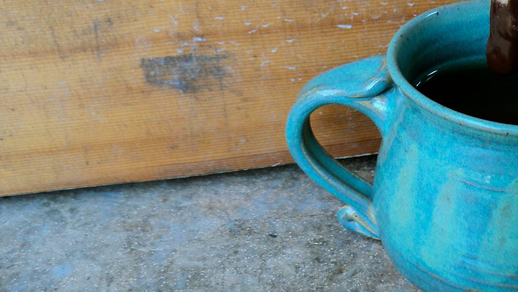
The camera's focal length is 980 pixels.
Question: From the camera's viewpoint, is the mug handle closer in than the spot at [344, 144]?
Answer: Yes

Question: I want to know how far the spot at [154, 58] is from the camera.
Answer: Around 39 cm

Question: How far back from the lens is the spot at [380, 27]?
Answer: Around 40 cm

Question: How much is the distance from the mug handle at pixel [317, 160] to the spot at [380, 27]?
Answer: Around 7 cm

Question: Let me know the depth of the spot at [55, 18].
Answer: Around 38 cm

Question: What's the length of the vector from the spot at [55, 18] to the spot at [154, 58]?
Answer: Around 4 cm

